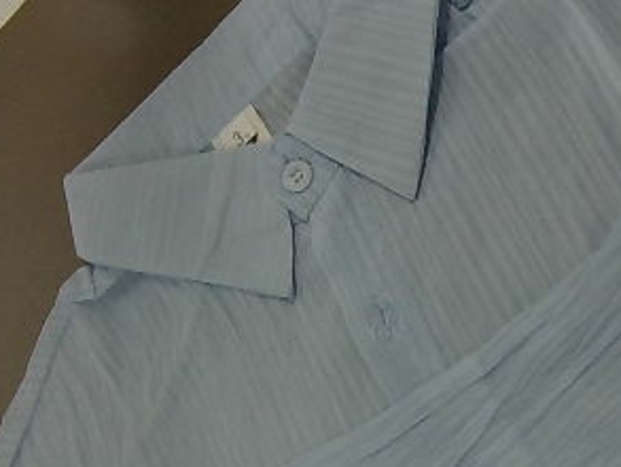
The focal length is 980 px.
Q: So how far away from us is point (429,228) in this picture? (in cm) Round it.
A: Close to 35 cm.
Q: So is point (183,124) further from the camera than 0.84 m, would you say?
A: no
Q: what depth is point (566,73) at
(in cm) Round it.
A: Somewhere near 32 cm.
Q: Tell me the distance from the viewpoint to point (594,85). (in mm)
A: It's roughly 314 mm from the lens.
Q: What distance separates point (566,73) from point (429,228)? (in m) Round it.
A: Roughly 0.07 m.
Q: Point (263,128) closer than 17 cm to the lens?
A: no
